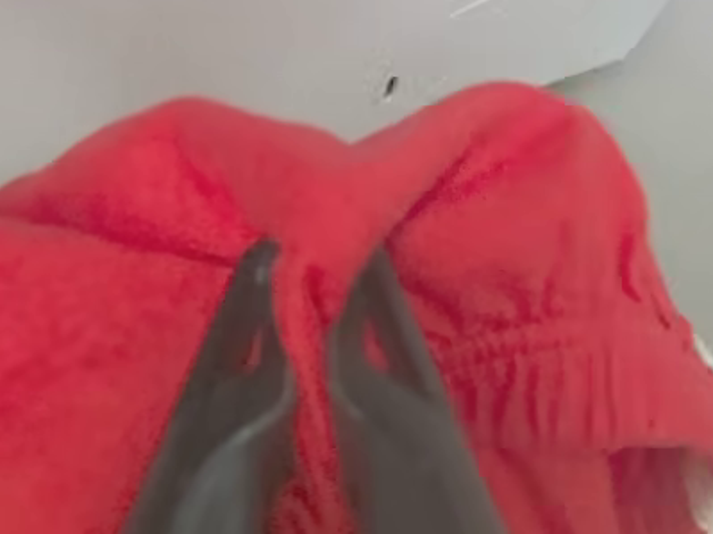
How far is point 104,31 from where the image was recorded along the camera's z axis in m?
0.289

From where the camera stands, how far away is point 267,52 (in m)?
0.337

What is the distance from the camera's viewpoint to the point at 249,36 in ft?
1.063

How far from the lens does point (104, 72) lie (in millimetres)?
310
